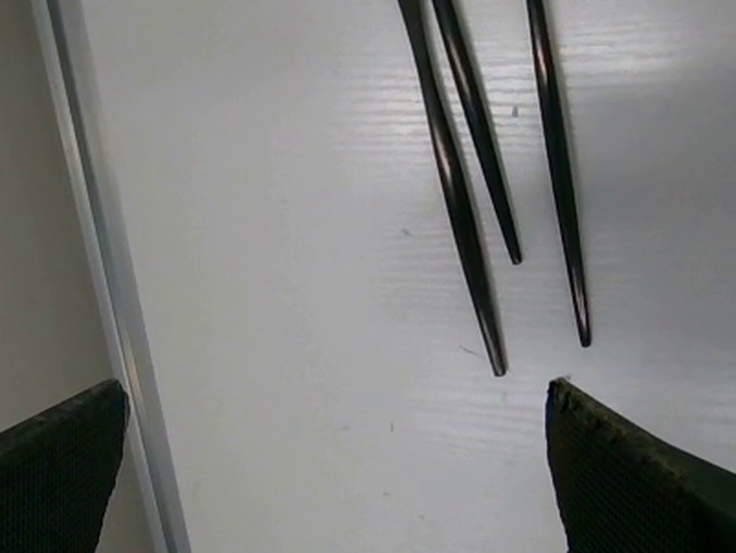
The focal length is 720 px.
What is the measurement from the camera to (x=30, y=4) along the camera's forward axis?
0.379 metres

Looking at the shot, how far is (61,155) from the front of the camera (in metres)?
0.400

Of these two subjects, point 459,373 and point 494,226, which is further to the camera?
point 459,373

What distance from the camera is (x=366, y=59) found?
0.948ft

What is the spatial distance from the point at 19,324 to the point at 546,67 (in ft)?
0.960

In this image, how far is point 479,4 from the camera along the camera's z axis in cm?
26.6

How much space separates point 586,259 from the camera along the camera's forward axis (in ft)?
0.903

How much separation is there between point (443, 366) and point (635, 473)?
0.695 ft

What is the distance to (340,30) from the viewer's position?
0.290 meters

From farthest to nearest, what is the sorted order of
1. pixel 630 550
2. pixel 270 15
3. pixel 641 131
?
pixel 270 15 > pixel 641 131 > pixel 630 550

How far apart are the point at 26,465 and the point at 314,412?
248 mm

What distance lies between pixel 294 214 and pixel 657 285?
153mm

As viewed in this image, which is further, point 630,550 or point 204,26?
point 204,26

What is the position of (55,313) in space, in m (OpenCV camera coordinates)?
(-0.174, 0.021, 0.400)

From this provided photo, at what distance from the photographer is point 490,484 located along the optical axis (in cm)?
31.9

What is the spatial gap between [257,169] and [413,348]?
0.344 feet

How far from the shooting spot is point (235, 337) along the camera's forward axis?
1.162ft

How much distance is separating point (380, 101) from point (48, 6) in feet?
0.623

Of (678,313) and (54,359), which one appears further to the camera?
(54,359)

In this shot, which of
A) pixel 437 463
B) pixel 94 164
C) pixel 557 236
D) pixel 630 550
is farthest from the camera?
pixel 94 164

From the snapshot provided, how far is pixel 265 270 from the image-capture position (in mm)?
336

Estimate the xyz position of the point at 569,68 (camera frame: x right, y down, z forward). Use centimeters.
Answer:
(7.2, -7.4, 26.0)

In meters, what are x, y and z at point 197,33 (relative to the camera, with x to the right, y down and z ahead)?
(-0.074, -0.105, 0.317)
